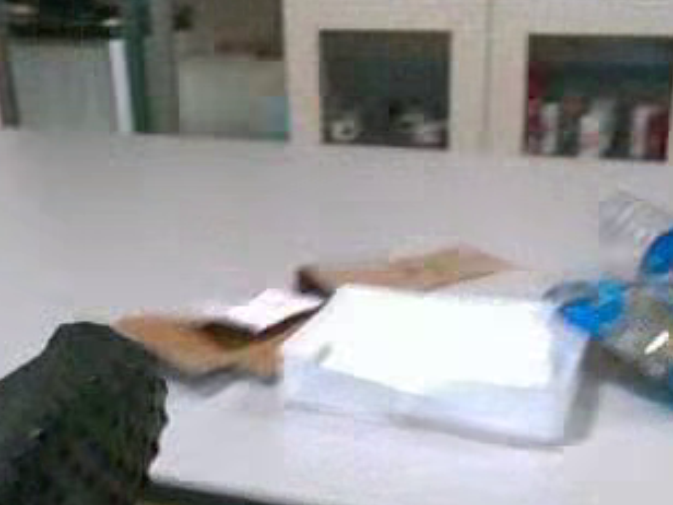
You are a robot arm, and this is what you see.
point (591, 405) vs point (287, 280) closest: Point (591, 405)
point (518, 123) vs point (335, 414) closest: Point (335, 414)
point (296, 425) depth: 40.6 centimetres
